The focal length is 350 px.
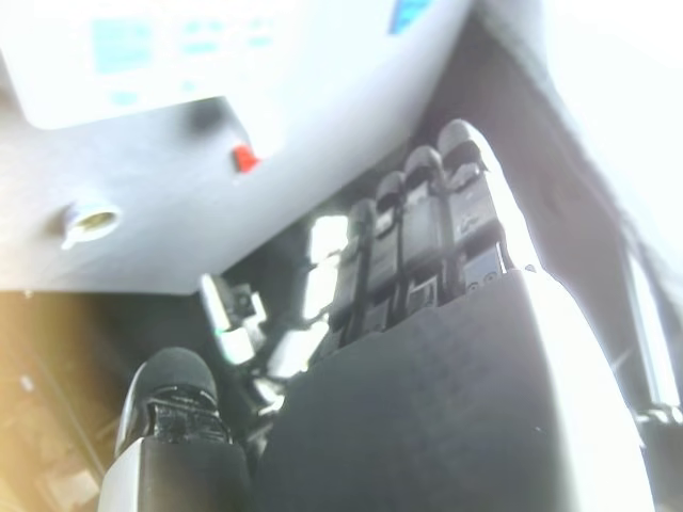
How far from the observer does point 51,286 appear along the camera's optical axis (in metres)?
0.40

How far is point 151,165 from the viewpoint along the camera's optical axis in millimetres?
347

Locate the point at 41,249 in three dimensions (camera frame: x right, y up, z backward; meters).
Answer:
(-0.314, 0.023, -0.334)

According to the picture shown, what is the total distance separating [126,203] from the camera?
1.215ft

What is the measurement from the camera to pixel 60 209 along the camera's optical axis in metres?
0.31

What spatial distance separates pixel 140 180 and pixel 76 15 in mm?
221

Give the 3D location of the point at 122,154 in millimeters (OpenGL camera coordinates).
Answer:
(-214, 104, -307)

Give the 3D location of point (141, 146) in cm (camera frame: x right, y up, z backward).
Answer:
(-20.2, 11.3, -31.5)

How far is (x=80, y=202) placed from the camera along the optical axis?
31.9 cm

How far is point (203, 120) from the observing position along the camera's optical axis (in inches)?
13.40

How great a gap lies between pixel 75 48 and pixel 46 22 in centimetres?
1.7

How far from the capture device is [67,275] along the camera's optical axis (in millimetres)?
406

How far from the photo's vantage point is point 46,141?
0.24 m

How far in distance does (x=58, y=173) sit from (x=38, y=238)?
0.290 ft

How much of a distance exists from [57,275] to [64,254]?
0.04 m

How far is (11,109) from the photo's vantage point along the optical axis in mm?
207
